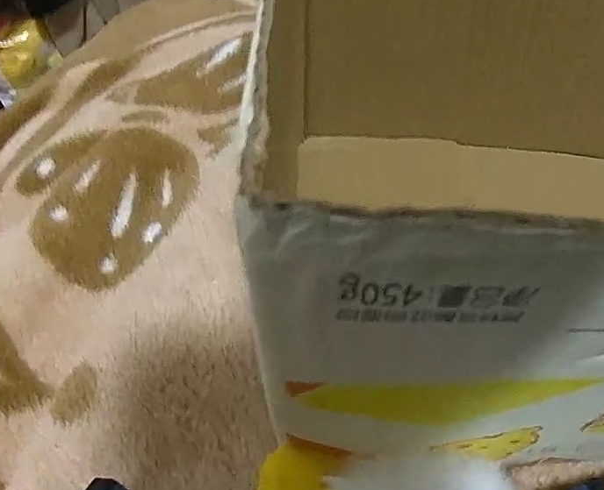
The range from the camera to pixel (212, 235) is 216 millimeters.
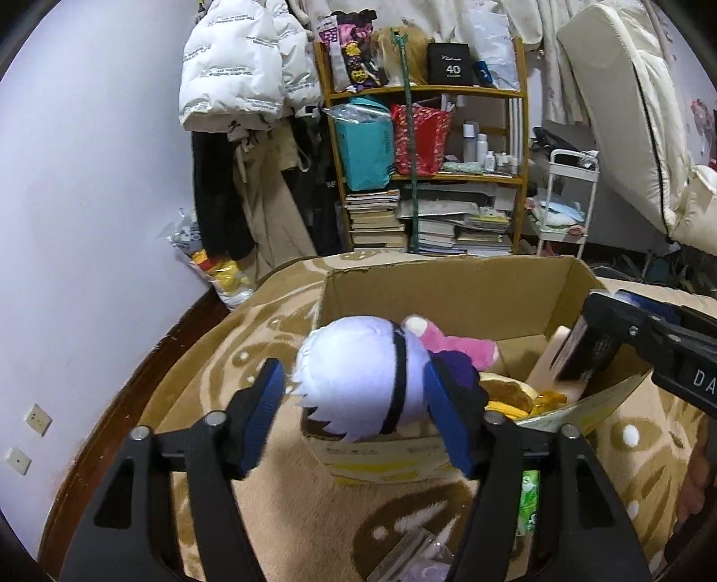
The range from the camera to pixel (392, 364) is 120 millimeters.
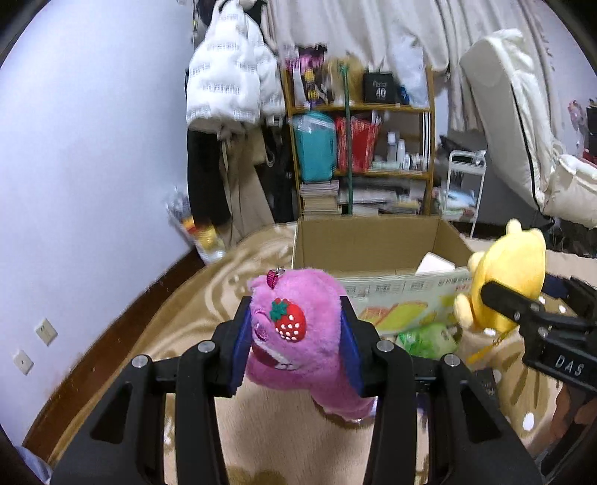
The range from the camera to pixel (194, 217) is 1022 millimeters.
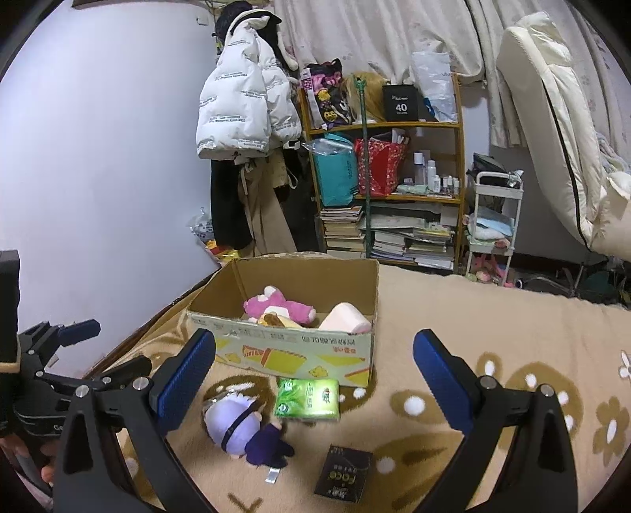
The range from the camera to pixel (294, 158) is 1209 millimeters.
